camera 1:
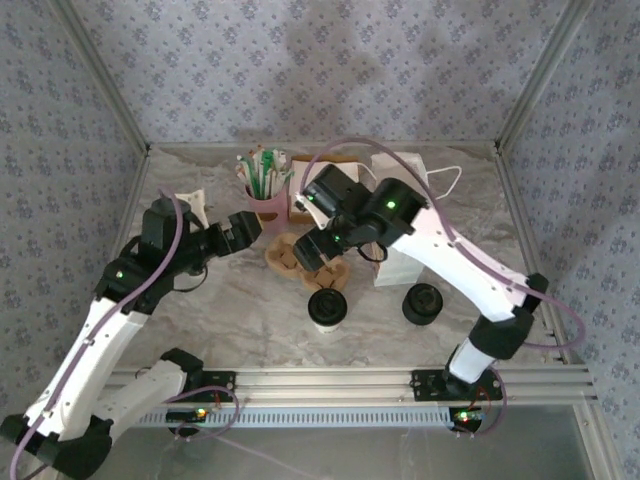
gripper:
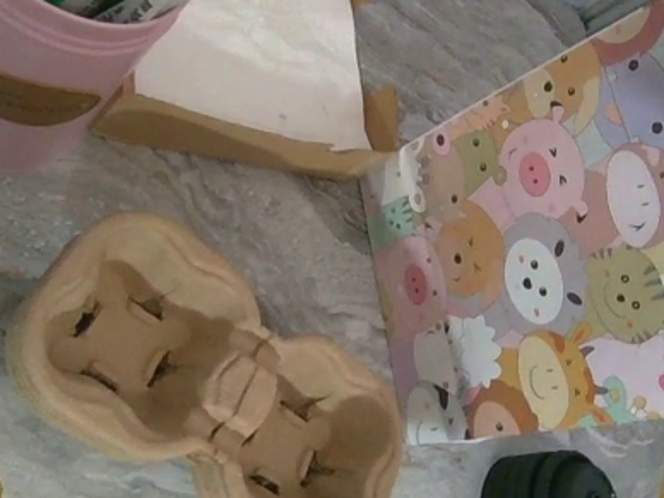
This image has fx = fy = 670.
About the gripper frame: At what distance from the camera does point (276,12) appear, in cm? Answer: 48.6 centimetres
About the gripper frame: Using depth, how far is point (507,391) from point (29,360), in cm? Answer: 27.5 centimetres
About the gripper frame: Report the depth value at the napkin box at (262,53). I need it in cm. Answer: 46.6 centimetres
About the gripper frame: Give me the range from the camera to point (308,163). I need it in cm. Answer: 46.9 centimetres
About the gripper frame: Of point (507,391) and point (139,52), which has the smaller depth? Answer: point (139,52)
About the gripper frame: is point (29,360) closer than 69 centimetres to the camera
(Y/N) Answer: Y
